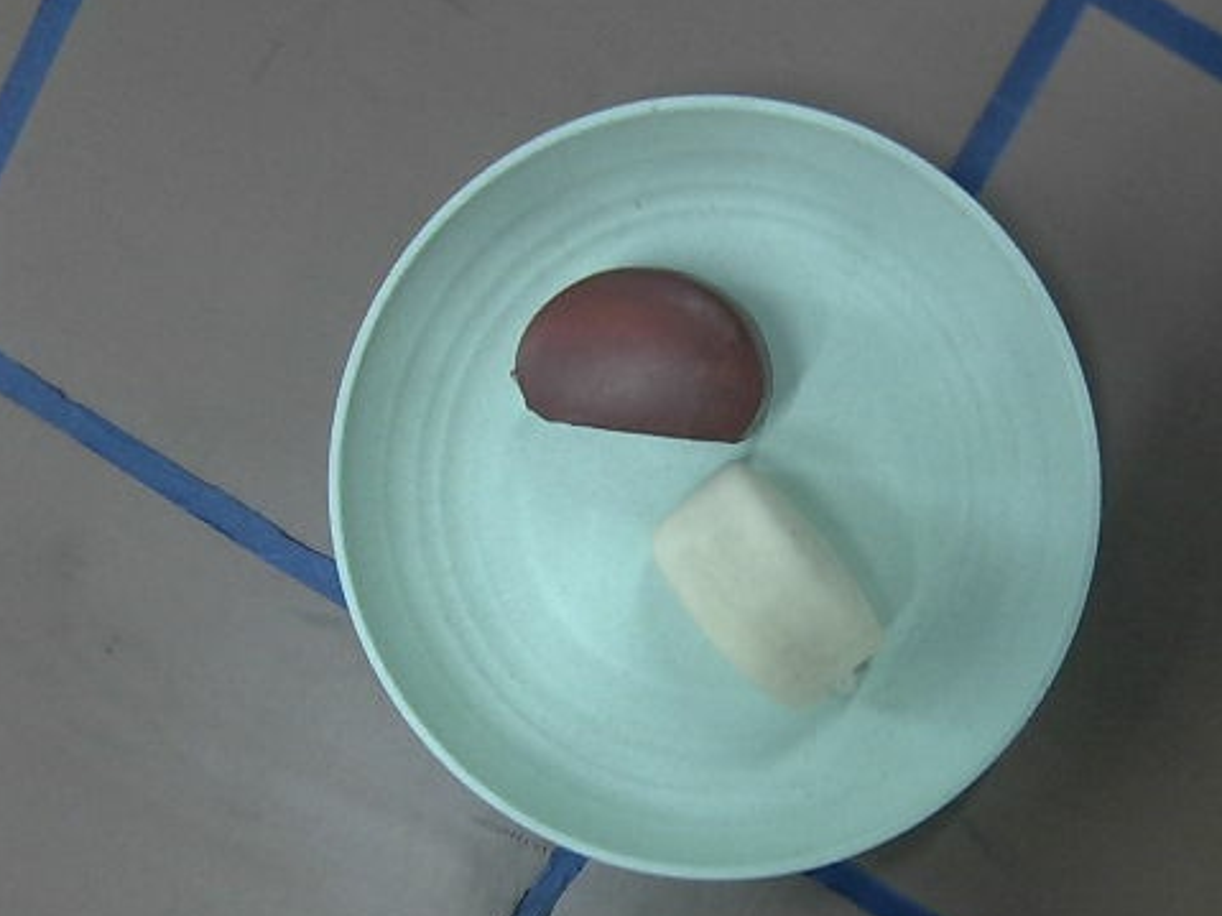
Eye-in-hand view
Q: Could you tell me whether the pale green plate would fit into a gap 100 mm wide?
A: no
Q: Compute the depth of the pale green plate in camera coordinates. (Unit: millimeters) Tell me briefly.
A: The depth at the pale green plate is 333 mm.
